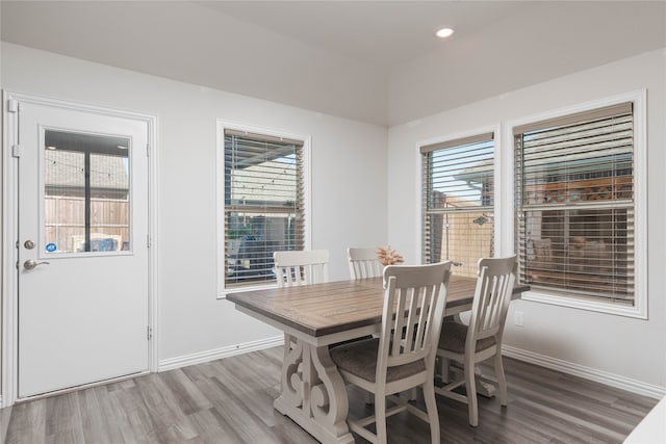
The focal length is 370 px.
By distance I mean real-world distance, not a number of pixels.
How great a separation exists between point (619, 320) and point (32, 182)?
446 centimetres

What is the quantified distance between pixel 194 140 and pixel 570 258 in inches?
137

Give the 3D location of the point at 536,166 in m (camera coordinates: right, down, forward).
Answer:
(1.89, -0.51, 3.44)

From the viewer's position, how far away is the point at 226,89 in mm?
3518

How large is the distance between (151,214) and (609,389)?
386 cm

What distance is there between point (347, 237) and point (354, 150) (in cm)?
107

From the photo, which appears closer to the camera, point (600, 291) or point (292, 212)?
point (600, 291)

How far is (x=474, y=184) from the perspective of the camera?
3.94m

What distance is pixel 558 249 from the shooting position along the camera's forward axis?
3307mm

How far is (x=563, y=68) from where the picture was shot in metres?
3.07

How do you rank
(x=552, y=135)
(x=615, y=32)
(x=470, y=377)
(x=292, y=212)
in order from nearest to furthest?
(x=470, y=377) < (x=615, y=32) < (x=552, y=135) < (x=292, y=212)

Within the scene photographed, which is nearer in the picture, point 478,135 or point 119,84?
point 119,84

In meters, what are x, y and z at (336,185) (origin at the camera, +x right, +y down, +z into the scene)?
(0.04, -0.43, 4.38)

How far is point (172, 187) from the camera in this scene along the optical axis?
3.25 metres

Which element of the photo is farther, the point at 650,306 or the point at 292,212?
the point at 292,212

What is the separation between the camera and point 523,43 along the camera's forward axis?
3076 millimetres

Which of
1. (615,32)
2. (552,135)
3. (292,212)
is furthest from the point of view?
(292,212)

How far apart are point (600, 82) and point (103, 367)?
14.8 ft

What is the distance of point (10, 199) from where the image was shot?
2.56 metres

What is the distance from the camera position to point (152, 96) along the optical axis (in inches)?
124

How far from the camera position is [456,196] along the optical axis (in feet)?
13.6

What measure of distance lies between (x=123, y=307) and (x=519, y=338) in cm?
348

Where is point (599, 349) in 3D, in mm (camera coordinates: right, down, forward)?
(2108, 1011, 2934)
